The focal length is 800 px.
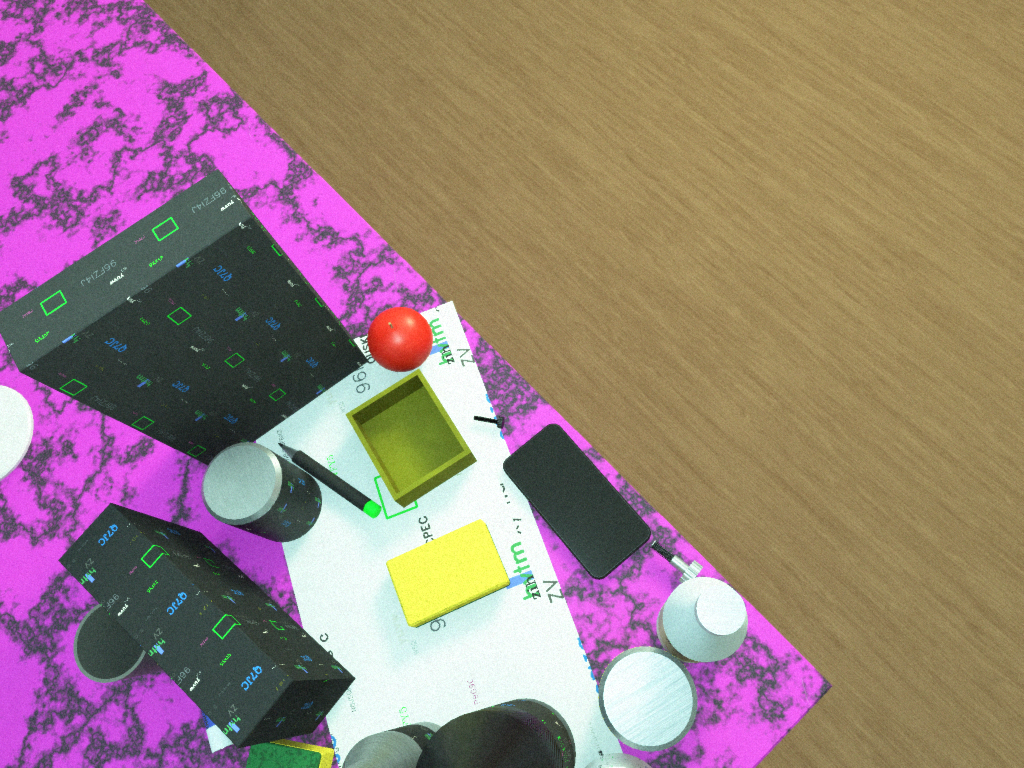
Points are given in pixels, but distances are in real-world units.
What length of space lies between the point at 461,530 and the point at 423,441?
0.348ft

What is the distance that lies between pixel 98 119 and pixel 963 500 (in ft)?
5.288

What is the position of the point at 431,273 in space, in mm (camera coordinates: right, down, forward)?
(-190, -260, 1880)

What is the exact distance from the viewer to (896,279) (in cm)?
173.2

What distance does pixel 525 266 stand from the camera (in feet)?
6.087

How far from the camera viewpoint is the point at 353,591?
764mm

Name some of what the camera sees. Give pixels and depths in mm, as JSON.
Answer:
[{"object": "box", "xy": [185, 327], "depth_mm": 624}]

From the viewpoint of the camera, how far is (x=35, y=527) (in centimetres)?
82.9

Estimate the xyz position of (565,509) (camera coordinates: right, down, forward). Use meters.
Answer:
(0.051, 0.119, 0.757)

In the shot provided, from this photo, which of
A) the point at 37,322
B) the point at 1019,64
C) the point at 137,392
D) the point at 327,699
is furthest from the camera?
the point at 1019,64

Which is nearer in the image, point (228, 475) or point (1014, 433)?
point (228, 475)

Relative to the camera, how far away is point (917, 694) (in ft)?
4.792

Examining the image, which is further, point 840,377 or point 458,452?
point 840,377

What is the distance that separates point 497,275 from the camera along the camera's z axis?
1857 mm

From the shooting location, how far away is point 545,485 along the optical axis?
767mm

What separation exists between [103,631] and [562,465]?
443 millimetres

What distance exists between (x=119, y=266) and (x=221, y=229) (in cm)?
7.8

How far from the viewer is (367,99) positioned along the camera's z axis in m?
2.076
